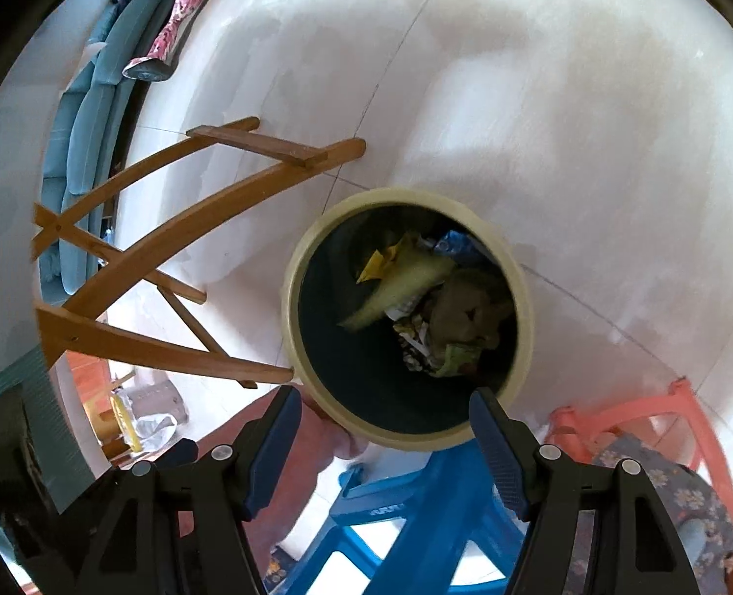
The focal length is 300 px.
distance from the surface at (639, 386) to the surface at (495, 510):
0.319 metres
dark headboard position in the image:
Not in frame
pixel of the blue plastic stool:
(411, 496)
the surface at (398, 237) observed depth:
0.342 metres
